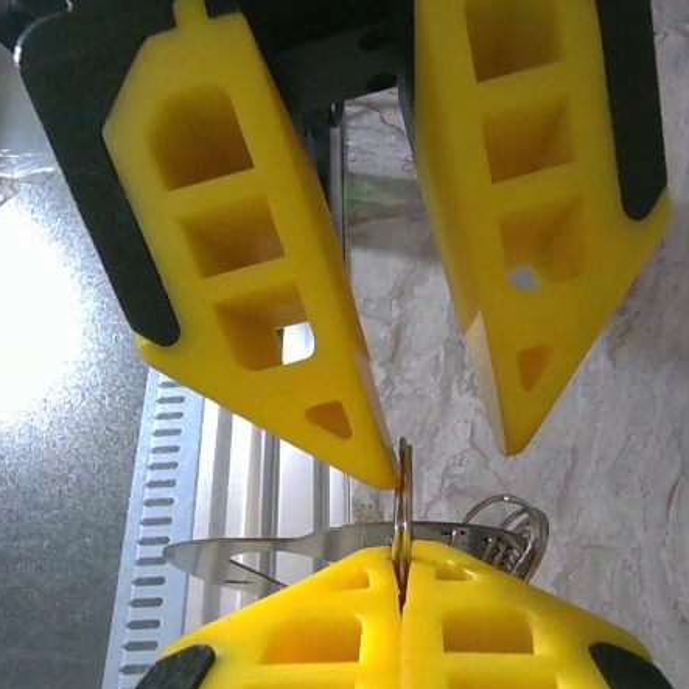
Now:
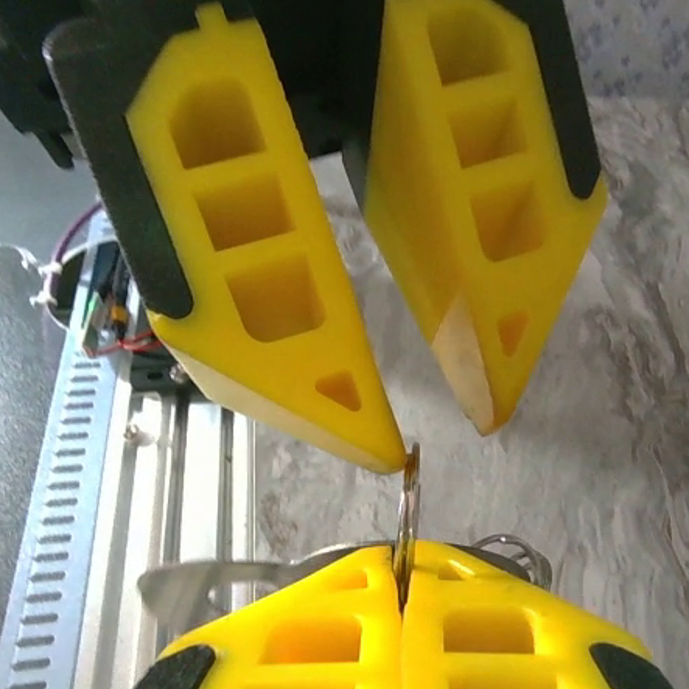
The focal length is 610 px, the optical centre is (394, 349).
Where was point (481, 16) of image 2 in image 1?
moved
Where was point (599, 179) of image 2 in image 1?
moved
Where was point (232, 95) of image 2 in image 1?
moved
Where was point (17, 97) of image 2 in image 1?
moved
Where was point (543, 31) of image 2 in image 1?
moved
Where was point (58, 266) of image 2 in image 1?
hidden
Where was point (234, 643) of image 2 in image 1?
on the gripper
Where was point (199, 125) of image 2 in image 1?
moved
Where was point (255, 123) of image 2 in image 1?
moved
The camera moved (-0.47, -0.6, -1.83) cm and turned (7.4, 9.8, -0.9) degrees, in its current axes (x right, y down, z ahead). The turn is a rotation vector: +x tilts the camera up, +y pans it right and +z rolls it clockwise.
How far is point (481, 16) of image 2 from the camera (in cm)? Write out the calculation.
Same point in image 1: it moved, so can't triangulate
Estimated depth ≈ 8.6 cm
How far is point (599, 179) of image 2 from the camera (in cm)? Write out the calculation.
Same point in image 1: it moved, so can't triangulate
Estimated depth ≈ 9.1 cm
